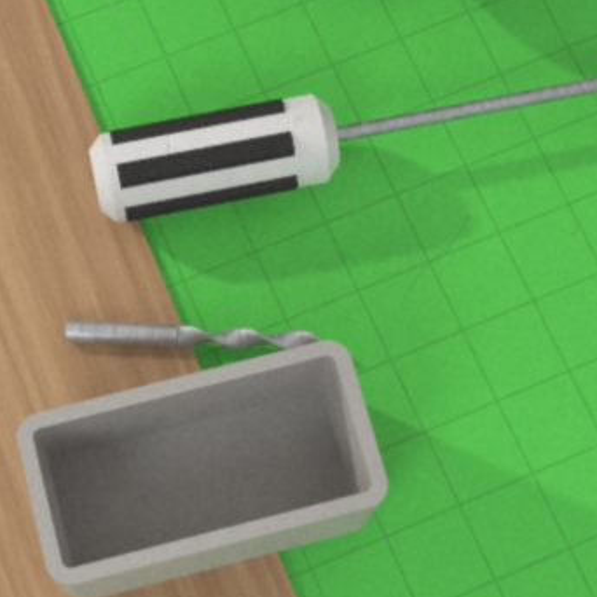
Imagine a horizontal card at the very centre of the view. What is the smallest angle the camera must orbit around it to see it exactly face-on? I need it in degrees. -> 18
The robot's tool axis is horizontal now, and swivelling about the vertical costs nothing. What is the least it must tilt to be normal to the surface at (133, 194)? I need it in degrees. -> 37
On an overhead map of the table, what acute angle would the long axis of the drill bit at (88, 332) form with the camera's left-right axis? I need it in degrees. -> 2
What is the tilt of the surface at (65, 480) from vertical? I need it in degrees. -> 89
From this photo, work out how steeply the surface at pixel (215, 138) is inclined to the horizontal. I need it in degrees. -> 8
